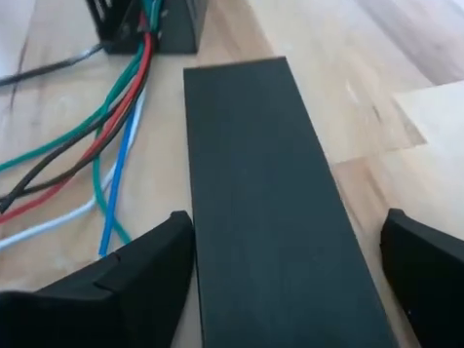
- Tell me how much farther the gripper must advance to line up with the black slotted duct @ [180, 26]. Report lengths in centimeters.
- 6.3 centimeters.
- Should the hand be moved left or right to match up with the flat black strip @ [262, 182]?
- Left.
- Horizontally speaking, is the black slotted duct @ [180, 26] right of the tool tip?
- No.
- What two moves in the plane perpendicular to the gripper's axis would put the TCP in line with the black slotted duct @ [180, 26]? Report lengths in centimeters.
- Left 4.8 centimeters, then up 6.8 centimeters.
